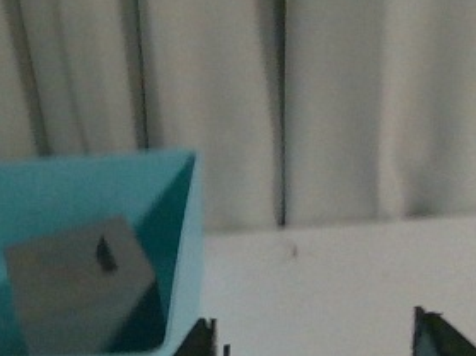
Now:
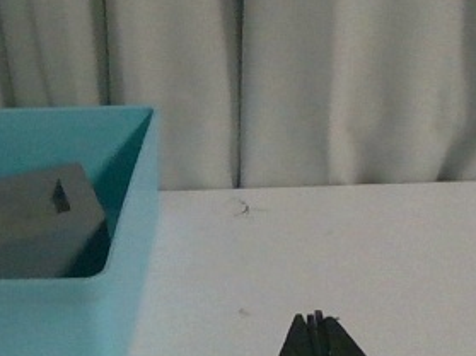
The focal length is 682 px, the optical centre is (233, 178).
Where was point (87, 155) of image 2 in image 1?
[130, 206]
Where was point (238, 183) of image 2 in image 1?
[282, 223]
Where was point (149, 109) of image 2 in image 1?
[191, 152]
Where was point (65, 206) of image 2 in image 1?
[112, 267]
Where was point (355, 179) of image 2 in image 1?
[406, 214]
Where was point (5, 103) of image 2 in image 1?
[39, 148]
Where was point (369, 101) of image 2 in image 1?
[419, 132]
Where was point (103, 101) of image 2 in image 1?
[141, 143]
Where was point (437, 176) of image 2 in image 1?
out of view
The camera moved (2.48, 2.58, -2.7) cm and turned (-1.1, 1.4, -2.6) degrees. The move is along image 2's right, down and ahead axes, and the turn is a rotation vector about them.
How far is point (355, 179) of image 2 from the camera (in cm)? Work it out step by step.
In image 1: (406, 214)
Lens distortion: small
Corrected for the turn = (406, 214) rotated by (1.1, -1.4, 2.6) degrees = (387, 208)
Shift in x = 387 - 355 = 32 px
Pixels from centre = 387 - 233 = 154 px
Depth = (focal length × move right - pixels from centre × move ahead) / shift = (682 × 2.48 - 154 × (-2.7)) / 32 = (1691.36 - (-415.8)) / 32 = 2107.16 / 32 = 65.8 cm
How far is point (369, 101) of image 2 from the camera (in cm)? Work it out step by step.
In image 1: (419, 132)
Lens distortion: small
Corrected for the turn = (419, 132) rotated by (1.1, -1.4, 2.6) degrees = (404, 127)
Shift in x = 404 - 369 = 35 px
Pixels from centre = 404 - 233 = 171 px
Depth = (focal length × move right - pixels from centre × move ahead) / shift = (682 × 2.48 - 171 × (-2.7)) / 35 = (1691.36 - (-461.7)) / 35 = 2153.06 / 35 = 61.5 cm
